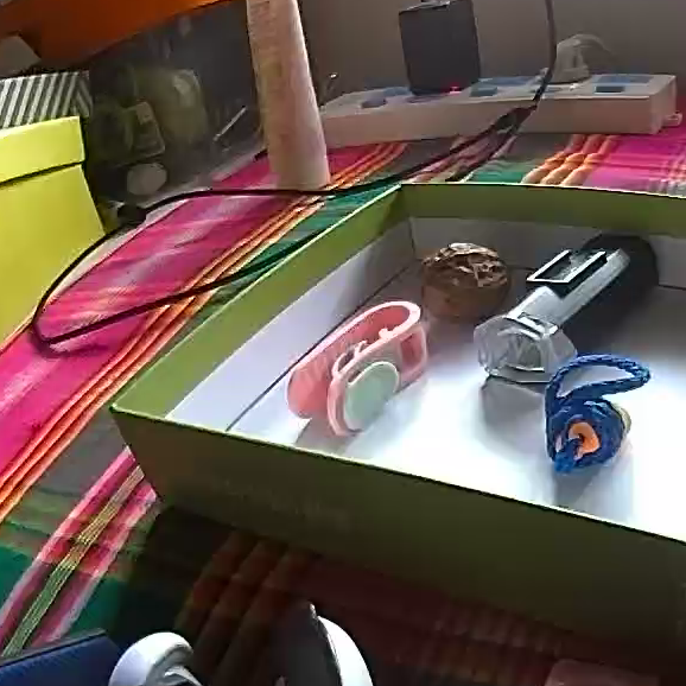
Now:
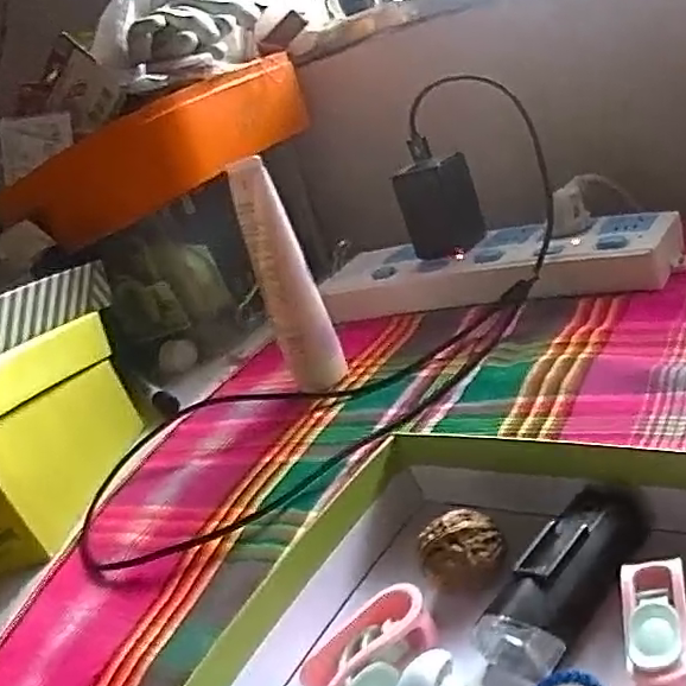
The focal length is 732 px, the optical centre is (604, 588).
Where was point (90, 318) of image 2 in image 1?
[71, 121]
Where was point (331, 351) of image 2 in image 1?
[319, 155]
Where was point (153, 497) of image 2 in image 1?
[114, 282]
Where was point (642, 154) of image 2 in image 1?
[640, 32]
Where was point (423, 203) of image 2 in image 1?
[425, 41]
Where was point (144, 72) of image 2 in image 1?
out of view
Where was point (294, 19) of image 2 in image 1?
out of view
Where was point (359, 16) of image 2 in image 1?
out of view
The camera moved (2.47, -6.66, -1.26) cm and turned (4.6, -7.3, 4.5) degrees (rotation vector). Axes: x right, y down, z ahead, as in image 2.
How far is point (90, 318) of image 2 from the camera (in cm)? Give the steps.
Match in image 1: (71, 121)
Lens distortion: too large to triangulate
Depth ≈ 38.1 cm
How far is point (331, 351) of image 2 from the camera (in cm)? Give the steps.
Match in image 1: (319, 155)
Lens distortion: too large to triangulate
Depth ≈ 38.7 cm
